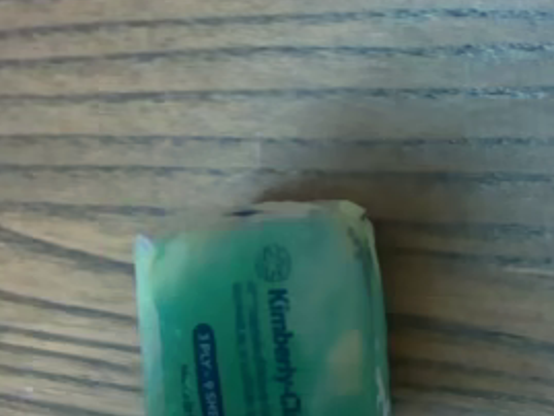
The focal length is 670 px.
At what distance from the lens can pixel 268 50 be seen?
0.127 m

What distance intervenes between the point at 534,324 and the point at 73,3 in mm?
108

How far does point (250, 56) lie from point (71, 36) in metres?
0.037

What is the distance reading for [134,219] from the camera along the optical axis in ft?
0.436

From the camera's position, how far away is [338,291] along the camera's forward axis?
0.074 meters

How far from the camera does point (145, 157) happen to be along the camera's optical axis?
132 millimetres

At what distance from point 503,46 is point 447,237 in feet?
0.117

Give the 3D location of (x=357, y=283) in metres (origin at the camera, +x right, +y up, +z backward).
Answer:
(0.009, -0.009, -0.075)

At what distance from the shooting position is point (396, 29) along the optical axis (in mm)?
123

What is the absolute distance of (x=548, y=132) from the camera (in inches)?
4.65

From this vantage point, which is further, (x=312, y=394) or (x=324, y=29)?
(x=324, y=29)

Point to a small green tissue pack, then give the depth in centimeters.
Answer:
(268, 382), 7.4 centimeters

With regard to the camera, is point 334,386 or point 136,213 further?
point 136,213

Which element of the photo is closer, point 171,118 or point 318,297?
point 318,297

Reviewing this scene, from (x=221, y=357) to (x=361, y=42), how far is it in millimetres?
72

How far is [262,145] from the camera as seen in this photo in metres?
0.128

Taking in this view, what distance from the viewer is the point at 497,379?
12.0 centimetres

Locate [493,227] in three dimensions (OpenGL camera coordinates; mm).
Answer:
(39, -4, -120)
